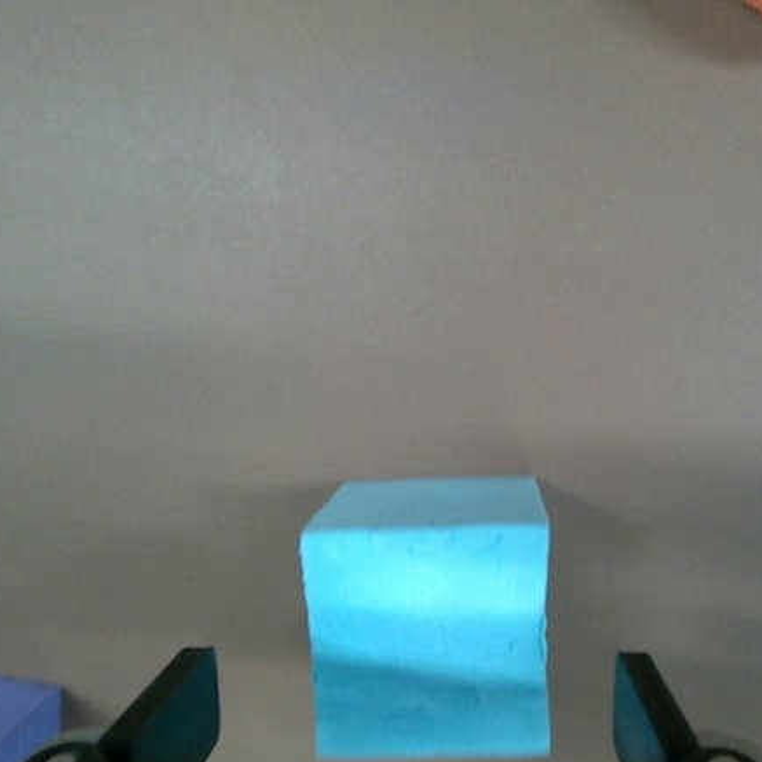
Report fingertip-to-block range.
13 mm
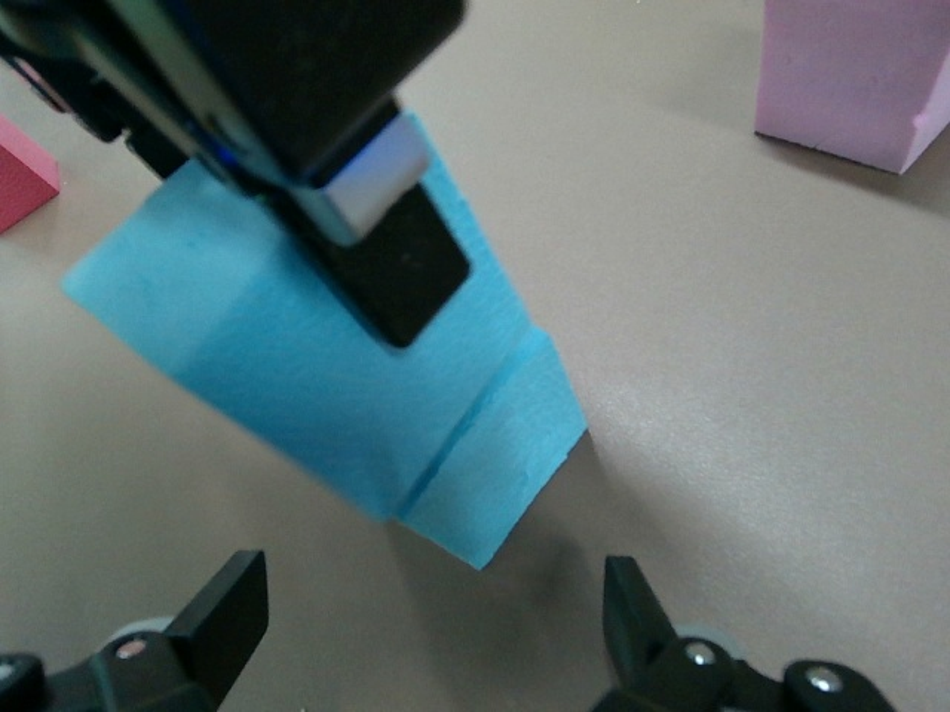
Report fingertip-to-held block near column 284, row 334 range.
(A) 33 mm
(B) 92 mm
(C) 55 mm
(B)
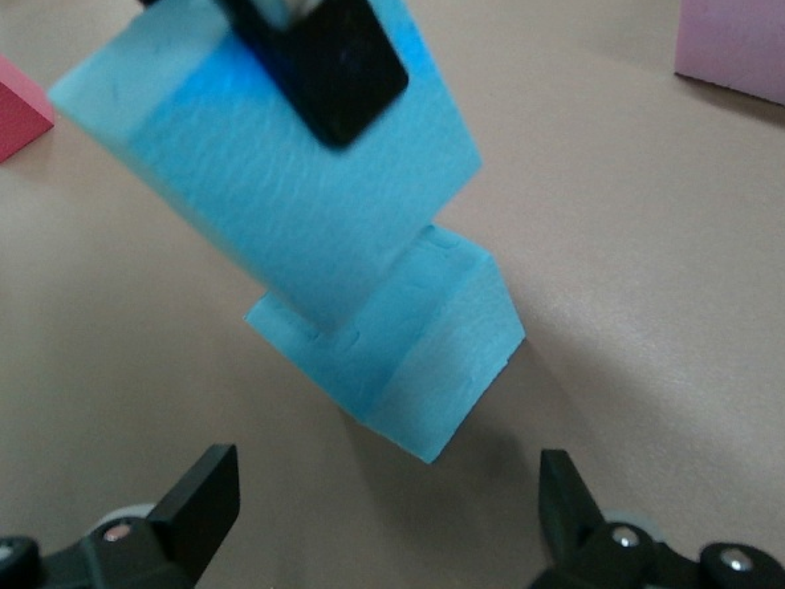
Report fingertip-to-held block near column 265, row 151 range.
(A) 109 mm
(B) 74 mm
(A)
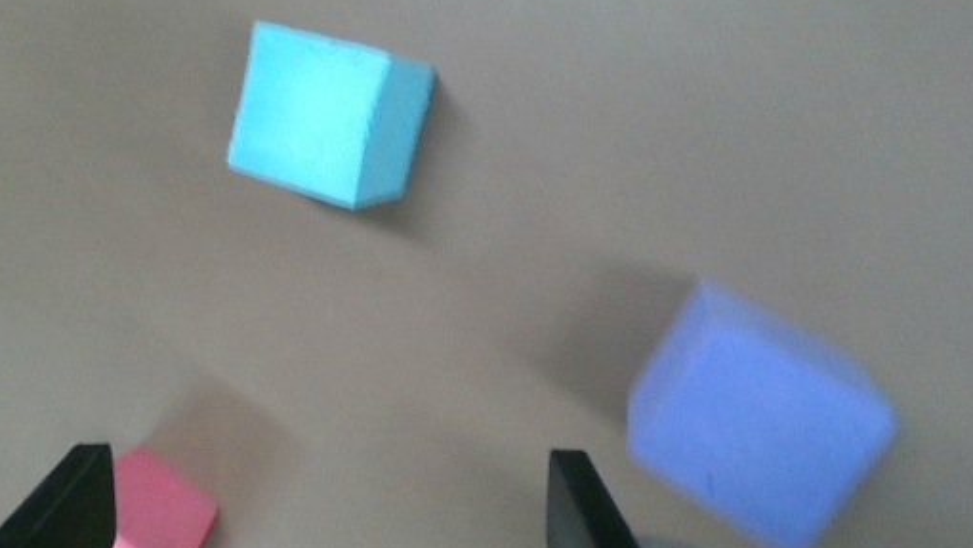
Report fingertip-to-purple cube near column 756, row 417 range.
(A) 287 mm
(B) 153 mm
(B)
